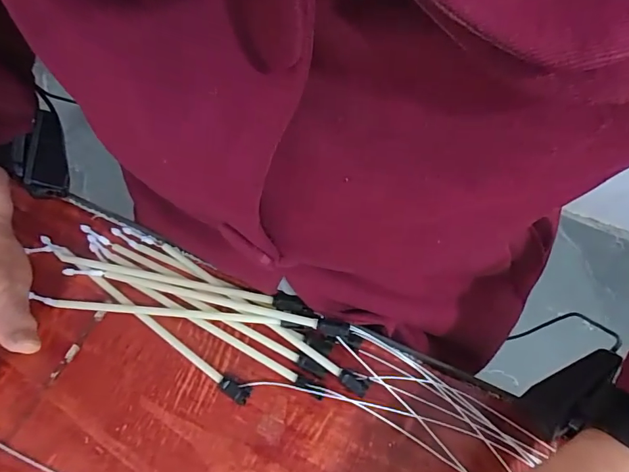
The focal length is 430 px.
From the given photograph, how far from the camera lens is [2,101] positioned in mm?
335

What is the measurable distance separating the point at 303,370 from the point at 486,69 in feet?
0.82

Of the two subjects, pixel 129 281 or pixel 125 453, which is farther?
pixel 129 281

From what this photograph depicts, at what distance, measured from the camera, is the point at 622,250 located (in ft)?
3.50

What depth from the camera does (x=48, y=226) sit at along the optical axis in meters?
0.38

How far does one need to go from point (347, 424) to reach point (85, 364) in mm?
201

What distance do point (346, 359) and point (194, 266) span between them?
145 millimetres

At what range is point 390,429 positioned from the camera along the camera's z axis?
1.002ft

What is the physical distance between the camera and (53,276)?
0.36 meters

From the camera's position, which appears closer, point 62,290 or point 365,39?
point 365,39

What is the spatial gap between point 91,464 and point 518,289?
0.38 metres

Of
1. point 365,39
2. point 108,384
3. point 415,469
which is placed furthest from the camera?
point 108,384

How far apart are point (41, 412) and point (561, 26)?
0.38 metres

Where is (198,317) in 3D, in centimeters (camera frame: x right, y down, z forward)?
(-9.0, 6.4, 34.1)

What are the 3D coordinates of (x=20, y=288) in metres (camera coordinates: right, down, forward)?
(-0.212, 0.038, 0.324)

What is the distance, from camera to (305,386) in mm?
311

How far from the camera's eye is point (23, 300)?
1.059ft

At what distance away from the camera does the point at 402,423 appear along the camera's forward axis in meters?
0.31

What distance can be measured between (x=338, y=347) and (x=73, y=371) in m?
0.20

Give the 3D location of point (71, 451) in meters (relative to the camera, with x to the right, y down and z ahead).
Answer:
(-0.166, 0.148, 0.305)

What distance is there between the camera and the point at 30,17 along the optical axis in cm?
20.3

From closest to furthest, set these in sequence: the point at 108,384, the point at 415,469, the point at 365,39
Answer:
1. the point at 365,39
2. the point at 415,469
3. the point at 108,384

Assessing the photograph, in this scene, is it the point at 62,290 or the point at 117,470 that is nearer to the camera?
the point at 117,470
